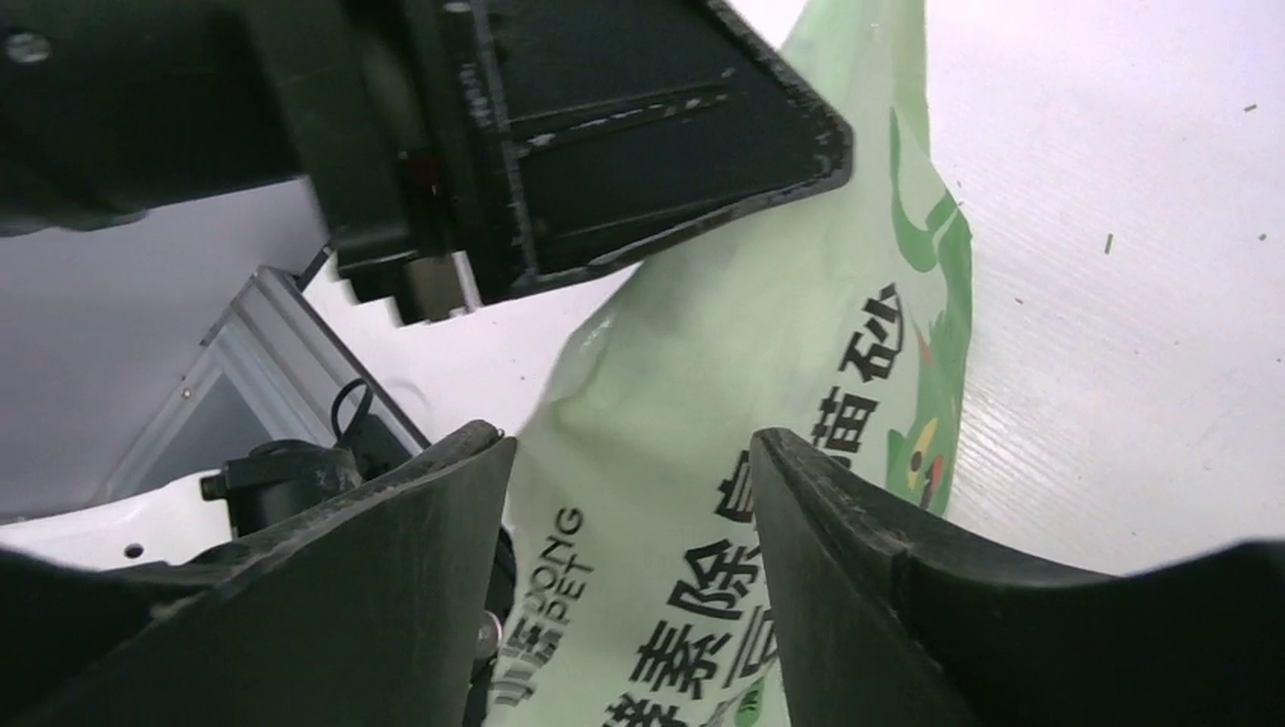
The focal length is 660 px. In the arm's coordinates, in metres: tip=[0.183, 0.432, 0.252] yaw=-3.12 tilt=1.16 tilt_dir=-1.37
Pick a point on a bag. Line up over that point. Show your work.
Bag: at (787, 324)
Where the gripper would land: (626, 440)
Error right in the image: about 0.036 m
Error up in the image: about 0.027 m
Image right, in the arm's axes = (cos(yaw), sin(yaw)) = (cos(-3.12), sin(-3.12)) = (-1.000, -0.022)
Image up, in the arm's axes = (-sin(yaw), cos(yaw)) = (0.022, -1.000)
Move = error right * image right + error up * image up = 0.036 * (-1.000, -0.022) + 0.027 * (0.022, -1.000) = (-0.035, -0.028) m
Goal = tip + move = (0.183, 0.432) + (-0.035, -0.028) = (0.148, 0.404) m
Length of the move = sqrt((-0.035)^2 + (-0.028)^2) = 0.045 m
Already lined up (within 0.02 m)? 0.045 >= 0.02, so no
